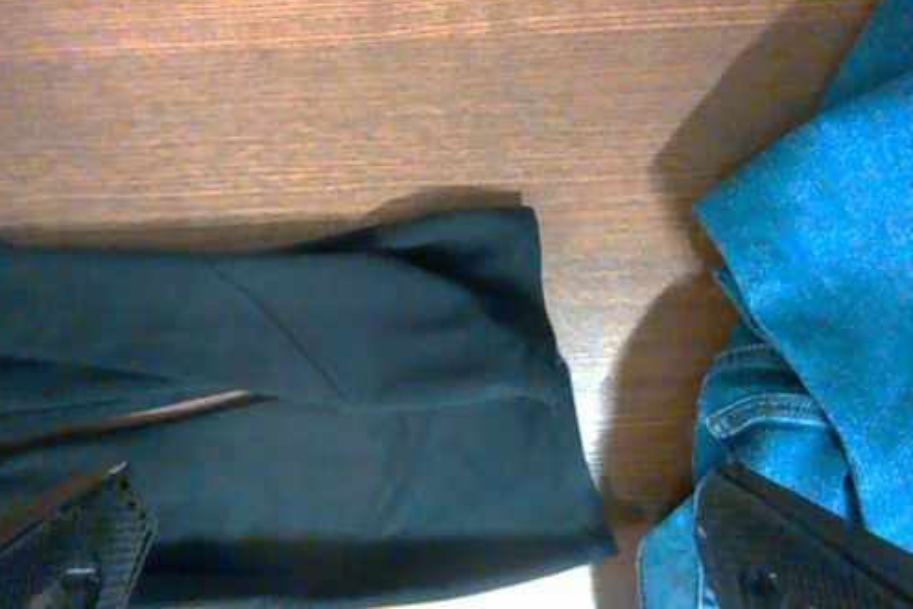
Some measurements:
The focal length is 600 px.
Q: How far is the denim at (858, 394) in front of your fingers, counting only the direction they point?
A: About 142 millimeters
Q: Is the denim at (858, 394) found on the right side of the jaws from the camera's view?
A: Yes
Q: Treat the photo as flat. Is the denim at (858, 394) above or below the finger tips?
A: Above
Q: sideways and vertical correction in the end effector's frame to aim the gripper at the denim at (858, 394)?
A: 189 millimeters right and 82 millimeters down
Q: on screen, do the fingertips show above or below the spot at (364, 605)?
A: Above
